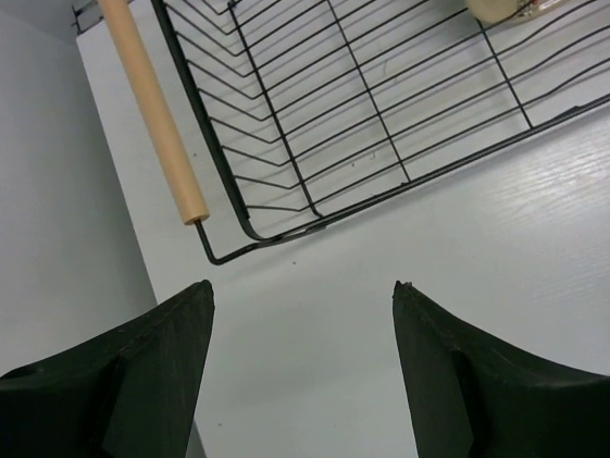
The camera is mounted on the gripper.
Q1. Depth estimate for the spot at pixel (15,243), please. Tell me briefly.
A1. I'd estimate 501mm.

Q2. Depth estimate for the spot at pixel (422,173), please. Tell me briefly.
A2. I'd estimate 422mm.

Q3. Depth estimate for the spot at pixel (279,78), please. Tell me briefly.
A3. I'd estimate 474mm.

